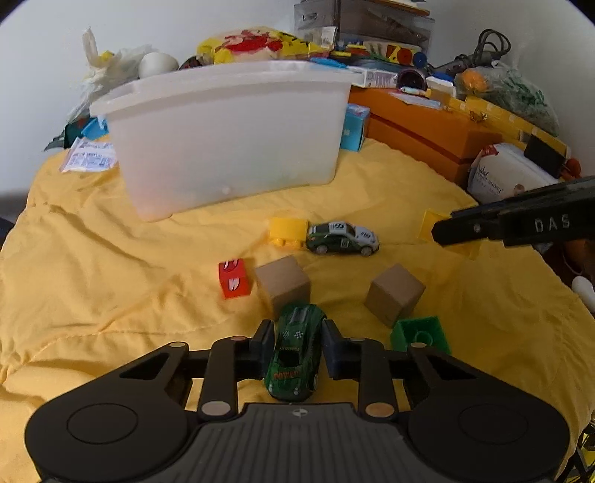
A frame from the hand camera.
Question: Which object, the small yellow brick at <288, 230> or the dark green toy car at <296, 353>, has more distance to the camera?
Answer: The small yellow brick

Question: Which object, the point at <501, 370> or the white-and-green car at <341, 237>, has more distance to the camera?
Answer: The white-and-green car at <341, 237>

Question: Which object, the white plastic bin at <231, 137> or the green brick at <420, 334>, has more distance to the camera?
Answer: The white plastic bin

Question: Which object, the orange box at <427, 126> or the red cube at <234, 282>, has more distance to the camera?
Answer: The orange box

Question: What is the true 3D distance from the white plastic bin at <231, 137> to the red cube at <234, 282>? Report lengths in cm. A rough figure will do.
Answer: Around 14 cm

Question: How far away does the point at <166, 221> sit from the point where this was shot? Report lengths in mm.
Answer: Around 265 mm

